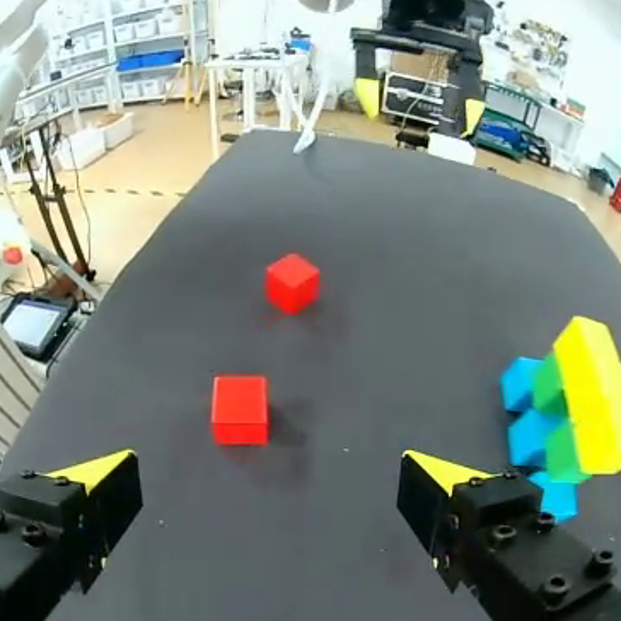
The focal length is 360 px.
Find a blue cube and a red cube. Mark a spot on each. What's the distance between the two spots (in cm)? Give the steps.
Blue cube: at (516, 381), depth ~ 22.0 cm
Red cube: at (292, 284), depth ~ 25.9 cm
Difference in the image plane ~ 17.6 cm
Depth difference = 25.9 - 22.0 = 3.9 cm
Total distance = sqrt(difference in the image plane**2 + depth difference**2) = sqrt(17.6**2 + 3.9**2) = 18.0 cm
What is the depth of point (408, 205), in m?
0.40
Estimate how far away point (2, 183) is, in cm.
218.6
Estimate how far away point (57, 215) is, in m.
1.70
